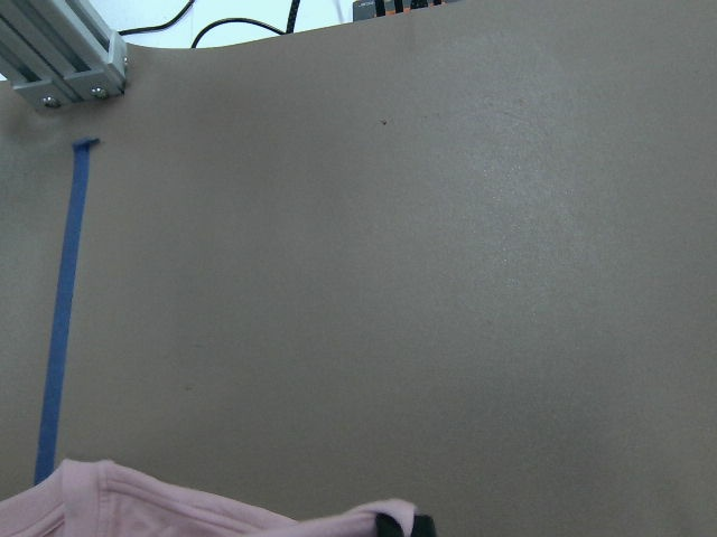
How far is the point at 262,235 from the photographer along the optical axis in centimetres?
28.0

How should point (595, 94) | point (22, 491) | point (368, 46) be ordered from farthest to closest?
1. point (368, 46)
2. point (595, 94)
3. point (22, 491)

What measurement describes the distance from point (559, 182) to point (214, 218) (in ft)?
0.607

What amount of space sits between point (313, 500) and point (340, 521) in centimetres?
3.9

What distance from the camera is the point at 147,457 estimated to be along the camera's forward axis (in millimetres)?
247

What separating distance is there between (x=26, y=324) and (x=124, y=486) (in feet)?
0.356

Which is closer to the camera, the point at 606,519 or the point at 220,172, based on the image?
the point at 606,519

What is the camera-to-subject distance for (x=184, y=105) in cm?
32.0

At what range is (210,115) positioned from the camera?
314 millimetres

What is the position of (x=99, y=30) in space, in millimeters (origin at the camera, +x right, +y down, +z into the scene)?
(-155, -141, 307)

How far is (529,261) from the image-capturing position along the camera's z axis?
0.254 meters

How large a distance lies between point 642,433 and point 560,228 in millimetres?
99

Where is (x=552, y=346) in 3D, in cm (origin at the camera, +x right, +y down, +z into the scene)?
(8.9, 3.7, 23.8)

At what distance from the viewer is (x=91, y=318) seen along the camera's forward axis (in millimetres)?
278

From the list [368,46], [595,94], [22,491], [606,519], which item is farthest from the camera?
[368,46]

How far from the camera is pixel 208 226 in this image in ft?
0.940

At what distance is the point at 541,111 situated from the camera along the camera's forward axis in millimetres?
282

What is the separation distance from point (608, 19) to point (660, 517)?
10.23 inches

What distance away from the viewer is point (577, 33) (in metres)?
0.296

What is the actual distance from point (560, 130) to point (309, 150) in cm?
13.7

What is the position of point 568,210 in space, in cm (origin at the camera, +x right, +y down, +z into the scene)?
(10.4, -2.8, 26.0)

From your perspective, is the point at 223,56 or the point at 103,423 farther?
the point at 223,56

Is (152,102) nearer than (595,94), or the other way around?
(595,94)
